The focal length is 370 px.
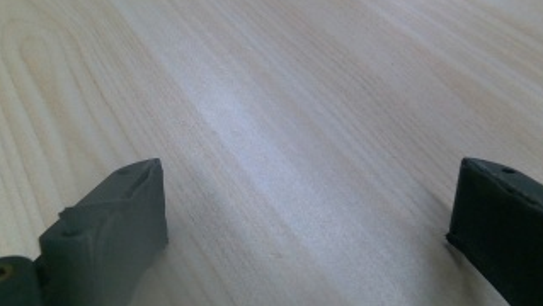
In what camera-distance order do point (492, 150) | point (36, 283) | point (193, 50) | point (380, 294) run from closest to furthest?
point (36, 283)
point (380, 294)
point (492, 150)
point (193, 50)

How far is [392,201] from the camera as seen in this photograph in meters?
0.11

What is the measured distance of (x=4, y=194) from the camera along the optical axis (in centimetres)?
11.1

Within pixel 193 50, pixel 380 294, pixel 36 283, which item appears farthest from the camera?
pixel 193 50

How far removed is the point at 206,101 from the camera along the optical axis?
0.13m

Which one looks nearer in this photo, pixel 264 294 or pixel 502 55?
pixel 264 294

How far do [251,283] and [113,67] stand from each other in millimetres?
92

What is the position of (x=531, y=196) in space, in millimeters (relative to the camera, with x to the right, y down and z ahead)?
(49, 8, 68)

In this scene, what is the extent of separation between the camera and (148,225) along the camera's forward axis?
8.1 centimetres

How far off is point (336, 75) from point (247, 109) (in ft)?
0.11

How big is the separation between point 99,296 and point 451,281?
0.09 metres

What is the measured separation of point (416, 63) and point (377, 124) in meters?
0.03

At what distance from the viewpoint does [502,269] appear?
0.241 feet

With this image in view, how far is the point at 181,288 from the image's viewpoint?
0.10 m

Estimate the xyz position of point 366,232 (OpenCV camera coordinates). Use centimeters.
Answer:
(2.7, 2.2, 10.4)

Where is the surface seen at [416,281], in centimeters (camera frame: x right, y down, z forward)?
(3.8, 3.4, 9.7)

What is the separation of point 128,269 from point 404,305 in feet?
0.22

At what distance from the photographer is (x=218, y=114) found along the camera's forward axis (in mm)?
124

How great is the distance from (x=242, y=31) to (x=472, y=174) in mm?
98

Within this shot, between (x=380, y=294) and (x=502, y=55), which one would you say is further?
(x=502, y=55)

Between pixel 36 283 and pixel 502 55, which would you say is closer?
pixel 36 283

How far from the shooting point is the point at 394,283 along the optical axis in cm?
9.7

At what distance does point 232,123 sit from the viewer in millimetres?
123
